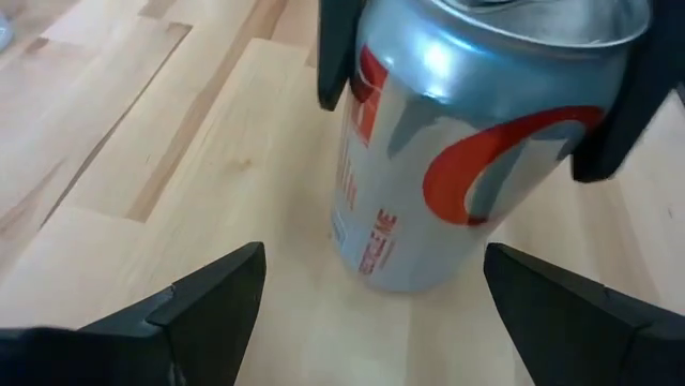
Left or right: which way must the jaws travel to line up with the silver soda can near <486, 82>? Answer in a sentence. For alignment with the silver soda can near <486, 82>, the direction of travel is right.
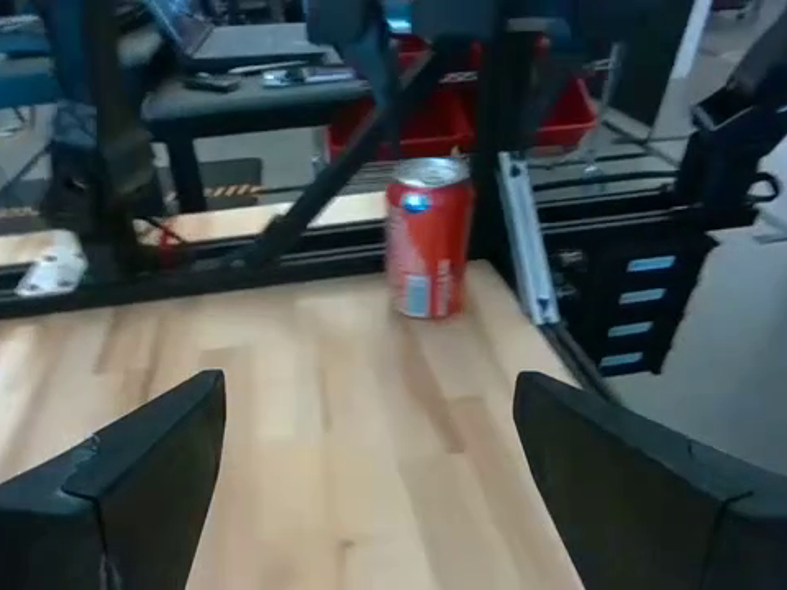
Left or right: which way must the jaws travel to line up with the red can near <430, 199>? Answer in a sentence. For alignment with the red can near <430, 199>, the direction of travel is right.
